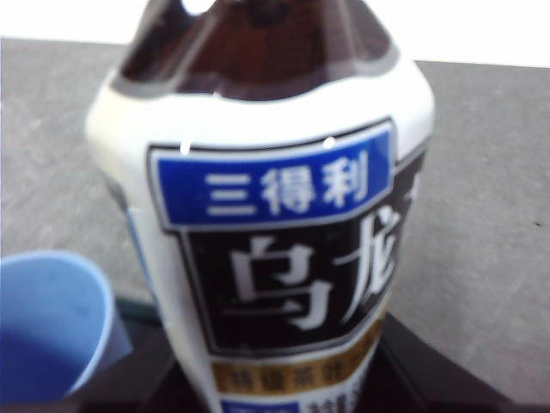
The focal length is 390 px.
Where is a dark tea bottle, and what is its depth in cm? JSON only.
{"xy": [260, 128], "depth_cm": 5.4}
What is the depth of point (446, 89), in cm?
47.9
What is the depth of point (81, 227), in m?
0.334
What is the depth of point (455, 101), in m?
0.459
